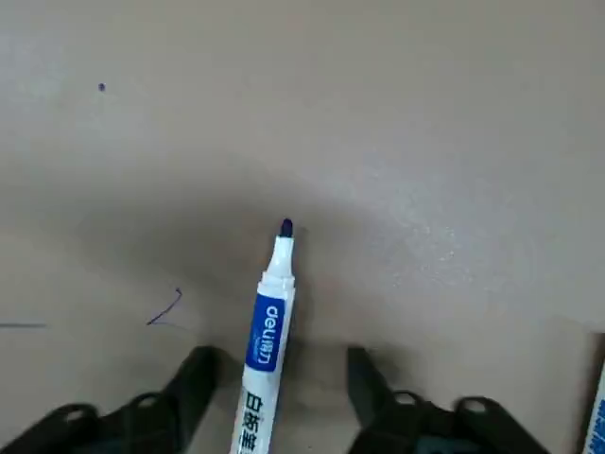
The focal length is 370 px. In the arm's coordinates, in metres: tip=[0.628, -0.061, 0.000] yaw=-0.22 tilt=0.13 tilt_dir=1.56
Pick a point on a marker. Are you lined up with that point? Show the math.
Marker: at (267, 331)
Where the gripper would land: (283, 356)
Gap right in the picture ~ -0.005 m
Gap up in the picture ~ 0.015 m
Picture right, in the arm's axes = (cos(yaw), sin(yaw)) = (cos(-0.22), sin(-0.22)) = (0.976, -0.218)
Picture up, in the arm's axes = (-sin(yaw), cos(yaw)) = (0.218, 0.976)
Move = gap right * picture right + gap up * picture up = -0.005 * (0.976, -0.218) + 0.015 * (0.218, 0.976) = (-0.002, 0.016) m
New position = tip + move = (0.628, -0.061) + (-0.002, 0.016) = (0.626, -0.045) m
Length of the move = sqrt((-0.002)**2 + 0.016**2) = 0.016 m
Lined up (within 0.02 m)? 0.016 < 0.02, so yes
